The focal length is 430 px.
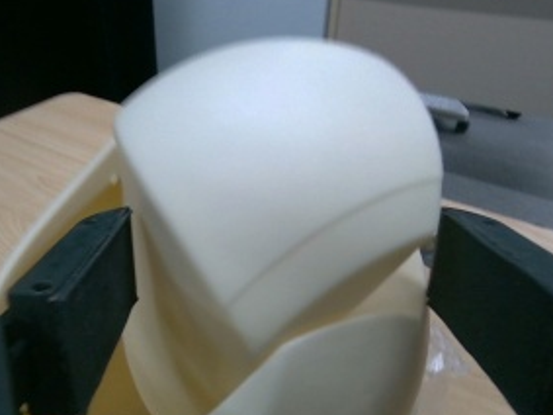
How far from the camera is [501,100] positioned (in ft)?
4.01

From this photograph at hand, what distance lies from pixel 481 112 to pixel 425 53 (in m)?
0.79

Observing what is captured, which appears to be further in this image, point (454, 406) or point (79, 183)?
point (454, 406)

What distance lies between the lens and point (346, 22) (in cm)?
133.6

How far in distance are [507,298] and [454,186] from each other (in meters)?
1.45

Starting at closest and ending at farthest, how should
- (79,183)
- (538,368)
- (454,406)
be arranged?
(538,368) < (79,183) < (454,406)

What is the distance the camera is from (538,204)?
4.483 feet

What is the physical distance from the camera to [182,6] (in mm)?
1519

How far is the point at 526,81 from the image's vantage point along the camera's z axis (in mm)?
1168

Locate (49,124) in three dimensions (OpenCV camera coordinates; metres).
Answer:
(-0.291, -0.107, 0.521)

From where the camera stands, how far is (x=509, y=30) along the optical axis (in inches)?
44.33

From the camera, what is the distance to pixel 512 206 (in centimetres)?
135.4

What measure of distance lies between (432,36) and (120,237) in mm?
1328

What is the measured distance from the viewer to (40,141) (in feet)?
1.59

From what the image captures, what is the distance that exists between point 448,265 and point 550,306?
0.03 m

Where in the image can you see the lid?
(276, 196)

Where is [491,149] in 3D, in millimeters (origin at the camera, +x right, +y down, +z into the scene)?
(796, -215, 1638)

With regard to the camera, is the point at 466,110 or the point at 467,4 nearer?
the point at 467,4
